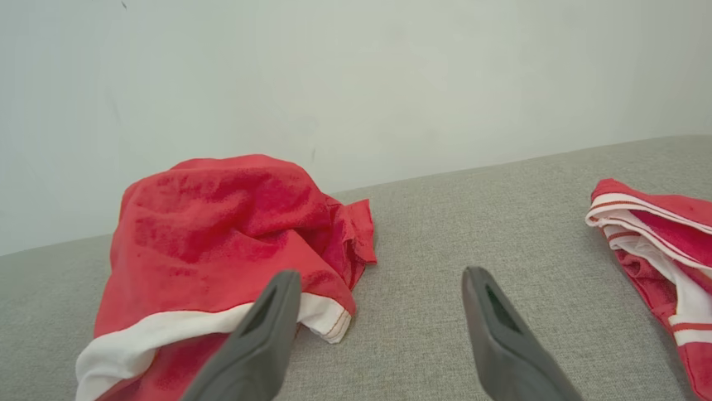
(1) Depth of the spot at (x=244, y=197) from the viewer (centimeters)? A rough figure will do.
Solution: 27 centimeters.
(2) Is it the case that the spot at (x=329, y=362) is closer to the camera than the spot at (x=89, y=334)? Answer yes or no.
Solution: Yes.
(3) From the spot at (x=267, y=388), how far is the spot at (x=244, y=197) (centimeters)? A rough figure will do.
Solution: 19 centimeters.
